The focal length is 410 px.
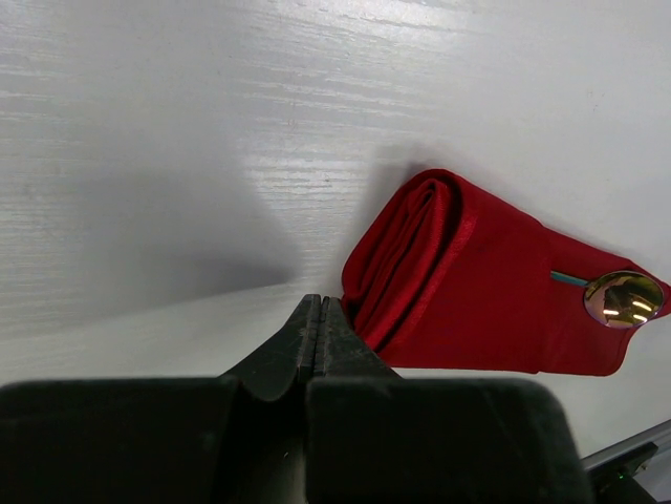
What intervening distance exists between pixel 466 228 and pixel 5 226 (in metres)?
0.139

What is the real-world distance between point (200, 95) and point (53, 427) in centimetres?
10.0

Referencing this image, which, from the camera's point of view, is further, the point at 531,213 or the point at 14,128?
the point at 531,213

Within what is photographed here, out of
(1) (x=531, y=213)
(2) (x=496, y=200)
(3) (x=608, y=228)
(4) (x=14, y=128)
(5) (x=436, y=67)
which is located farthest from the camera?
(3) (x=608, y=228)

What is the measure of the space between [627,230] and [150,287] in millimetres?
261

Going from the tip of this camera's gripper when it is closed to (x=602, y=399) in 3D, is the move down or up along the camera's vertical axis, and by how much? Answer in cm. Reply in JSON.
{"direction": "down", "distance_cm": 11.9}

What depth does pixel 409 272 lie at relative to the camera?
0.148m

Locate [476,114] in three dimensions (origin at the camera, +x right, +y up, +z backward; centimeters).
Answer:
(5.2, 5.4, -15.3)

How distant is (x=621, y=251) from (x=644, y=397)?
11.50 inches

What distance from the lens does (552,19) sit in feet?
0.475

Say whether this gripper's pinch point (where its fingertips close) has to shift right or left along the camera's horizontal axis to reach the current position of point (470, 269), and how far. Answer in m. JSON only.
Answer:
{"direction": "right", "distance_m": 0.060}

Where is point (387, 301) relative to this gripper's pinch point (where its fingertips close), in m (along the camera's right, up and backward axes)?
(0.024, 0.000, -0.004)

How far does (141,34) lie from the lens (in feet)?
0.326

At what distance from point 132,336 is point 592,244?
0.241 m

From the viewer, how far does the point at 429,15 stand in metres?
0.126

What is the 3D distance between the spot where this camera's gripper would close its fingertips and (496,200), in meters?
0.079

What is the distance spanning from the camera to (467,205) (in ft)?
0.469

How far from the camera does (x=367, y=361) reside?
8.6cm

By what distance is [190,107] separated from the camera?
0.369 ft

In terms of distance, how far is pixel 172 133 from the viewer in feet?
0.374

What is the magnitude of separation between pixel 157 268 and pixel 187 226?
18 millimetres

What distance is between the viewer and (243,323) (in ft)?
0.526

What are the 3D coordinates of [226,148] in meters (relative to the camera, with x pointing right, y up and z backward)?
(-0.033, 0.033, -0.122)

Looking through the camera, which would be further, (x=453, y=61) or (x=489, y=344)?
(x=489, y=344)

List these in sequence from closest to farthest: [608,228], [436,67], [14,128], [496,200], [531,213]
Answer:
1. [14,128]
2. [436,67]
3. [496,200]
4. [531,213]
5. [608,228]

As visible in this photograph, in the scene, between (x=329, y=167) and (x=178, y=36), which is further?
(x=329, y=167)

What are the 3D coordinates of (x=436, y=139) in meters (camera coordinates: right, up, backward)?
(0.036, 0.044, -0.152)
